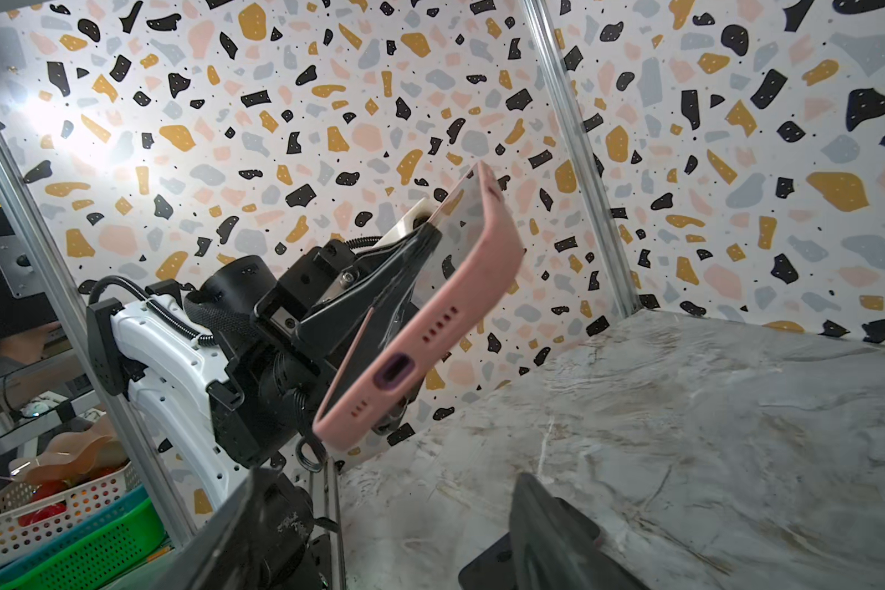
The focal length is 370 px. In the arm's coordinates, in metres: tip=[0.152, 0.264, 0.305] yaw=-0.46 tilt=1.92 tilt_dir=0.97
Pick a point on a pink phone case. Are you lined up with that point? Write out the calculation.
Pink phone case: pixel (446, 320)
Going straight down, the gripper lands at: (384, 492)
Error right in the picture ≈ 0.028 m
Error up in the picture ≈ -0.011 m, after correcting for the viewing angle (in raw pixels, the point is above the landing spot)
Picture right, in the arm's axes = (cos(yaw), sin(yaw)) = (cos(-0.46), sin(-0.46)) = (0.896, -0.444)
Picture up, in the arm's axes = (-sin(yaw), cos(yaw)) = (0.444, 0.896)
Move = error right × picture right + error up × picture up = 0.028 × (0.896, -0.444) + (-0.011) × (0.444, 0.896) = (0.020, -0.022) m
New position = tip + move = (0.152, 0.264) + (0.020, -0.022) = (0.172, 0.242) m
Length of the move = √(0.020² + (-0.022)²) = 0.030 m
Lined up (within 0.02 m)? 0.030 ≥ 0.02, so no
